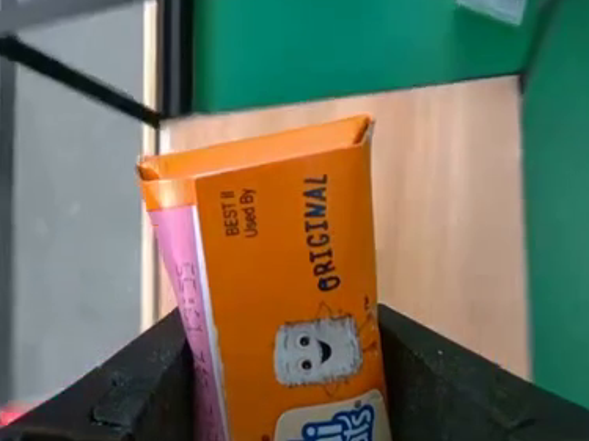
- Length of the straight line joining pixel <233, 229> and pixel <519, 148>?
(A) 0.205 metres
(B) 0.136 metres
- (A) 0.205 metres
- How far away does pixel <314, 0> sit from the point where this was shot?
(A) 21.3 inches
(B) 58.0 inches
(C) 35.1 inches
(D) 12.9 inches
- (D) 12.9 inches
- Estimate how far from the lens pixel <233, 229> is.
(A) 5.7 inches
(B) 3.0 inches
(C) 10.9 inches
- (B) 3.0 inches
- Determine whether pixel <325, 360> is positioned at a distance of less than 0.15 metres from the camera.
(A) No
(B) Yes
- (B) Yes
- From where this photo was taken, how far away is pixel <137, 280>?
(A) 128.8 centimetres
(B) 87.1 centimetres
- (A) 128.8 centimetres
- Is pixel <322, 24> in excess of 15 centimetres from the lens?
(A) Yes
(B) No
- (A) Yes
